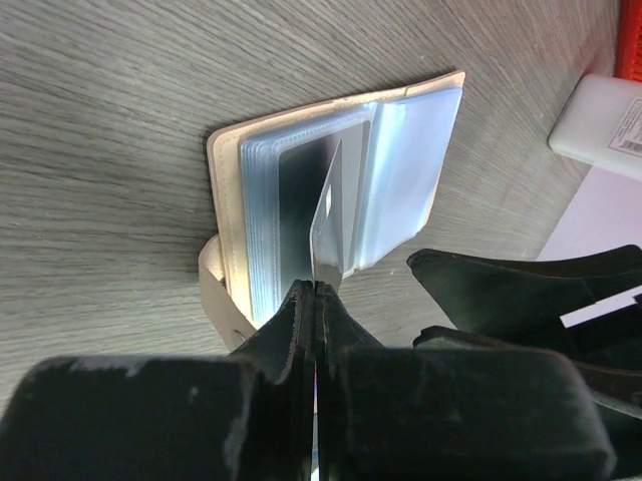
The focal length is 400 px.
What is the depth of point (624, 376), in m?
0.146
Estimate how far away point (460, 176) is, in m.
0.290
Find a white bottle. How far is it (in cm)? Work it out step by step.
Location: (598, 127)
Opposite edges: (593, 163), (619, 79)
Span in pixels = √((619 − 593)² + (163 − 79)²) = 88 px
Real span ≈ 7.7 cm
Distance from the camera = focal length × real span / span in pixels = 400 × 7.7 / 88 = 35.0 cm
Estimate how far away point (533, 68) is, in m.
0.290
